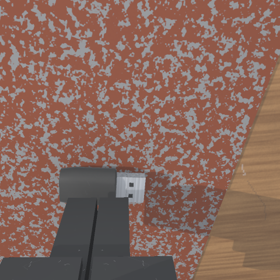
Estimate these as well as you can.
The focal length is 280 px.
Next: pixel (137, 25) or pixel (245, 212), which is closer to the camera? Pixel (137, 25).
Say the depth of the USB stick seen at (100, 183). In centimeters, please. 11.2 cm.
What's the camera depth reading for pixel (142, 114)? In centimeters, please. 11.3 cm.
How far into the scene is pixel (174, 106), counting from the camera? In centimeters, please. 11.3 cm.
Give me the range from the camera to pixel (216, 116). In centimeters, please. 11.6 cm.
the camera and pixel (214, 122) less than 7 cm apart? No.
